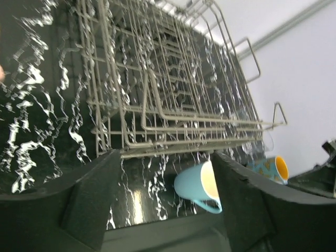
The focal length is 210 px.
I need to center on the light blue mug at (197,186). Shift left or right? Right
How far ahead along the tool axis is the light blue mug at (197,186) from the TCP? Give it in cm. 11.0 centimeters
